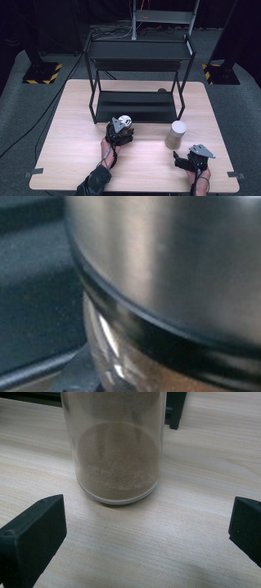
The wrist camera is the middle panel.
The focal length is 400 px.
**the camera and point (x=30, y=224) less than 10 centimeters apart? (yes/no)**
no

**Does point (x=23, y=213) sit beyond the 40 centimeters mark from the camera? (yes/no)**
no

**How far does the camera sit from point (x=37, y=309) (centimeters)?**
18.2 centimeters

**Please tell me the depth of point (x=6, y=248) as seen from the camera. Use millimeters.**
219 millimeters

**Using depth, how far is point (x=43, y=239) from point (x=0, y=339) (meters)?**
0.067 meters

